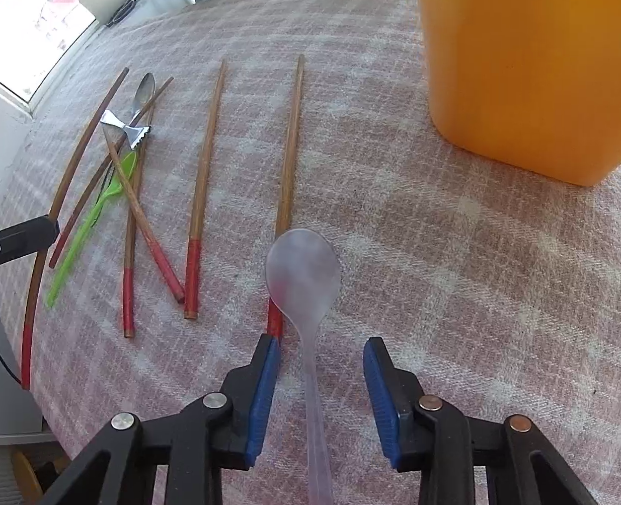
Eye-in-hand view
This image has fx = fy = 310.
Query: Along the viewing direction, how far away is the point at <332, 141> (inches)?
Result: About 6.9 in
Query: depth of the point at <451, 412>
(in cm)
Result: About 6.9 cm
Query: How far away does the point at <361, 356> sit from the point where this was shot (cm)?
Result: About 13.7 cm
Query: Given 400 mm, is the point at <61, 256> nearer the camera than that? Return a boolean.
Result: True
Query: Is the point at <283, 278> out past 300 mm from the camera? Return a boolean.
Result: False
